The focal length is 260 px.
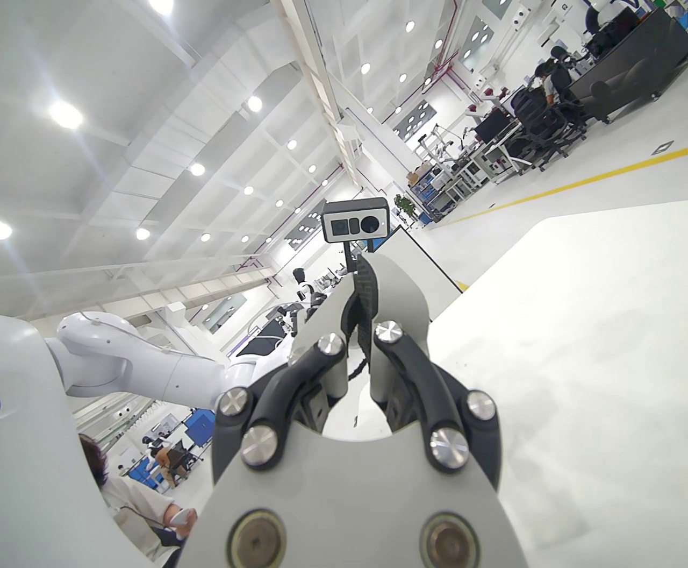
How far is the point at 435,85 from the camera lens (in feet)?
21.237

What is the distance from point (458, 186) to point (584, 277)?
20.523 ft

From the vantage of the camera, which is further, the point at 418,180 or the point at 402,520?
the point at 418,180

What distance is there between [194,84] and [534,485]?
4.419m

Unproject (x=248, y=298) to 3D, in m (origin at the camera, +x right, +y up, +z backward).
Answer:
(-2.681, -0.758, -7.044)

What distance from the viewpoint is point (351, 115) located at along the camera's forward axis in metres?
5.460

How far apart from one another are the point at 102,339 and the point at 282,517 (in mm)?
572

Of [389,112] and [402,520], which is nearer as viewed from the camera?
[402,520]

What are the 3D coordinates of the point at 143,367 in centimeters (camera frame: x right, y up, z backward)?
(-37.6, -17.9, -45.4)

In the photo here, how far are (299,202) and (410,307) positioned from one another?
734.0 centimetres

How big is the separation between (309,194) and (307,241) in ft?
4.190

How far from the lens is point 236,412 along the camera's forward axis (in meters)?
0.076

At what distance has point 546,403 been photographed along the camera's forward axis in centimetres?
24.5

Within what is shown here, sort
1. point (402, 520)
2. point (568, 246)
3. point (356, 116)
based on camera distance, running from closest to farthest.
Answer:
point (402, 520), point (568, 246), point (356, 116)

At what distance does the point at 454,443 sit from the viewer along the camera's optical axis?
6.1 centimetres

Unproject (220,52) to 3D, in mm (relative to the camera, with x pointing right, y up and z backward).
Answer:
(-1592, 2752, -3063)

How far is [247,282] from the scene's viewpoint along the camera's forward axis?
23.287 feet

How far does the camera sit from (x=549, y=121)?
3369mm

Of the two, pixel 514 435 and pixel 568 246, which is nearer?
pixel 514 435

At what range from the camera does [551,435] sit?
0.218 m

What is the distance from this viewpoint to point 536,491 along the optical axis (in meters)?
0.194

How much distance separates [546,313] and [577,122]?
453.7 centimetres

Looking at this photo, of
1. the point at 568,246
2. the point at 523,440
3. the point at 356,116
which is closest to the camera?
the point at 523,440
